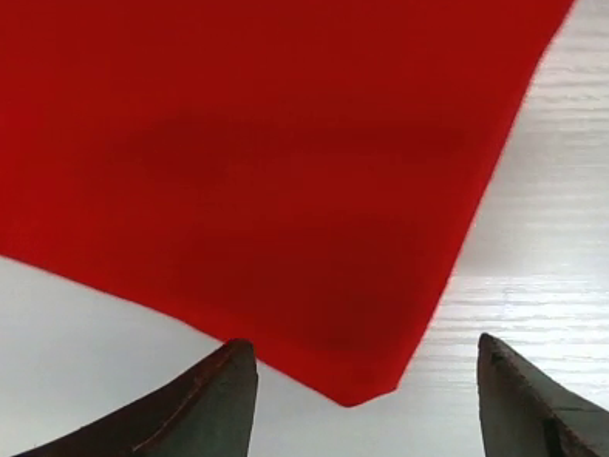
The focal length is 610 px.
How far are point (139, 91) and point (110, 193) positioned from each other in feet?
0.111

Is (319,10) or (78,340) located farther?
(78,340)

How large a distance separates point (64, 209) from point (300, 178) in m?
0.079

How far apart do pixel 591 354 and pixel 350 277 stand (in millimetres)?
82

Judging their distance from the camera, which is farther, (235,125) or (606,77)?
(235,125)

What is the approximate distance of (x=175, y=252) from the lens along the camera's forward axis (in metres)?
0.199

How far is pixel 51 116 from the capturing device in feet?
0.641

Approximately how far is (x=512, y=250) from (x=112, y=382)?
14.7 cm

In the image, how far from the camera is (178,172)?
19.1cm

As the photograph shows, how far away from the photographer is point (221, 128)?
0.185 meters

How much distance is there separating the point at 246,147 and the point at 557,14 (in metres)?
0.094

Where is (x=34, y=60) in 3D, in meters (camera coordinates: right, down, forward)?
(-0.080, -0.050, 0.192)

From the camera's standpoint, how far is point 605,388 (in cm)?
18.6

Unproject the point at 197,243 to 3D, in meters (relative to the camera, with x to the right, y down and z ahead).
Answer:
(-0.034, 0.005, 0.197)

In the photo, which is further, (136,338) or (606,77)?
(136,338)

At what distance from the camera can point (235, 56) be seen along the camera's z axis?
7.04 inches

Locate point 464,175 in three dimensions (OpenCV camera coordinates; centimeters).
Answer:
(4.6, -1.5, 17.4)

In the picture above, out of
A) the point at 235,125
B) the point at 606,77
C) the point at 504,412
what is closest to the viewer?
the point at 504,412

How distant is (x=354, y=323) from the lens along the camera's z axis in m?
0.194

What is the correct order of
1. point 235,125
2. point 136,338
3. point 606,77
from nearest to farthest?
point 606,77, point 235,125, point 136,338

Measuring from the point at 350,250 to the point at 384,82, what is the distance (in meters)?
0.051

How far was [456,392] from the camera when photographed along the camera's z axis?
196 mm

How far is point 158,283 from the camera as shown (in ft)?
0.669
